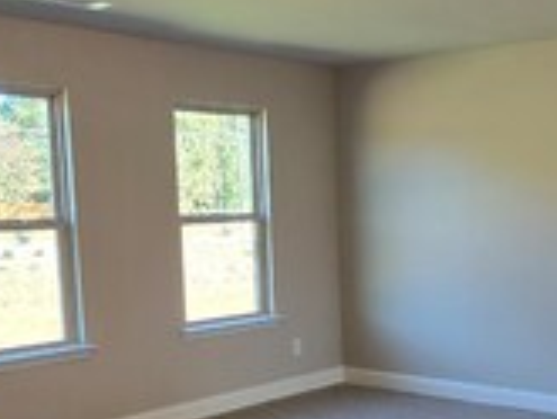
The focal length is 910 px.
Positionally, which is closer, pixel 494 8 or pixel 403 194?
pixel 494 8

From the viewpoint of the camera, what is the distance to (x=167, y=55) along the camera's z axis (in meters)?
5.63

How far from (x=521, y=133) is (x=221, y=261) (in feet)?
6.73

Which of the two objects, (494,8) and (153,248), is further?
(153,248)

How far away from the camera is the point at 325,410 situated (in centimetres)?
575

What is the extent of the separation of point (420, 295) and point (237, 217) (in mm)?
1315

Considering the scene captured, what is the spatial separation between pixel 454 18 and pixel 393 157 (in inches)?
62.6

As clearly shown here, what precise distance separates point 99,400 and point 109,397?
2.6 inches

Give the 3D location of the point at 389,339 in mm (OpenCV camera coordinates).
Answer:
(800, 917, 6354)

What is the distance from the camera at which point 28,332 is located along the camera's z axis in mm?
5054

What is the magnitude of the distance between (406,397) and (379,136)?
5.85 feet

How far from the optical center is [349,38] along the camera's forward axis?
5.44 metres

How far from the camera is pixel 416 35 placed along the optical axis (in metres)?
5.31

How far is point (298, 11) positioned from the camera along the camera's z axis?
4701 millimetres

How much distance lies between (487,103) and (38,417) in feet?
10.5

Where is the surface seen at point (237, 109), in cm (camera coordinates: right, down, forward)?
(-21, -61, 601)

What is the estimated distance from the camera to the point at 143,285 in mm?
5475

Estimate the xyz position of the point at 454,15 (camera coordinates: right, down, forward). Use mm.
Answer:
(914, -977, 4717)

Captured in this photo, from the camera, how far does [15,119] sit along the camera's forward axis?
5062mm

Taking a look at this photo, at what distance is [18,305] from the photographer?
5.02 metres
